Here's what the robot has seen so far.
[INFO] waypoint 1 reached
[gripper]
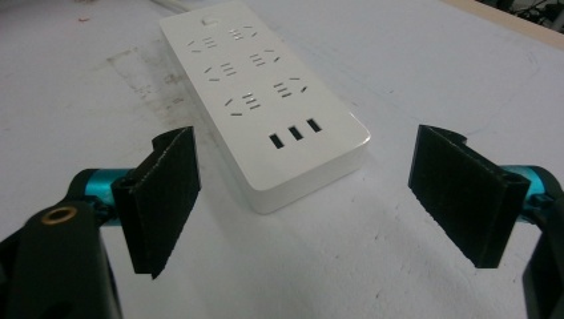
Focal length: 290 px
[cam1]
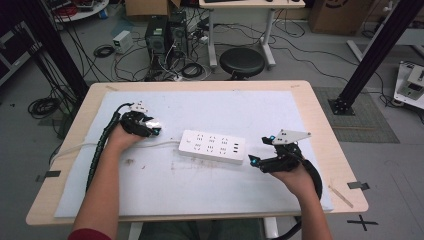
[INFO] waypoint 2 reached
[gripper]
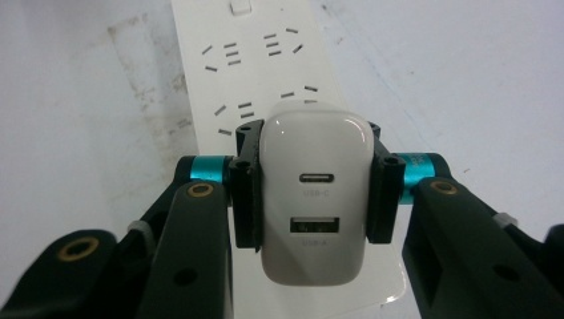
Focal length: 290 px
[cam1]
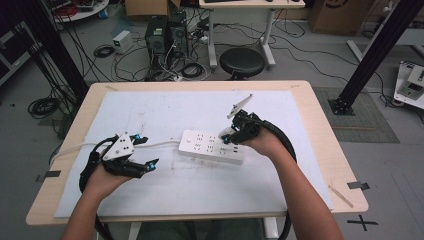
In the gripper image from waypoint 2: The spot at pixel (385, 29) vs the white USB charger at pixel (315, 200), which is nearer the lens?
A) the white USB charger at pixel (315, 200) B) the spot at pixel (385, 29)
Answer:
A)
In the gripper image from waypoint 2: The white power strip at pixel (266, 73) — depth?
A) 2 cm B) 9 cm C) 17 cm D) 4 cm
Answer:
C)
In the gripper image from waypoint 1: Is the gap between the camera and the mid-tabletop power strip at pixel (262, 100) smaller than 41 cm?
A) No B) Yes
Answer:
B)
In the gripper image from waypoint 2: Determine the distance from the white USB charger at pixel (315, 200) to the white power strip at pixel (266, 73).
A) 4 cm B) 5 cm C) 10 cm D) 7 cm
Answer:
C)
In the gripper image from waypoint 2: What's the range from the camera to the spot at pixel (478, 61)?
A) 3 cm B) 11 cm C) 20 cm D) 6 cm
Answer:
C)
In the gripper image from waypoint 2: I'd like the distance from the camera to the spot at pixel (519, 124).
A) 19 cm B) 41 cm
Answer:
A)
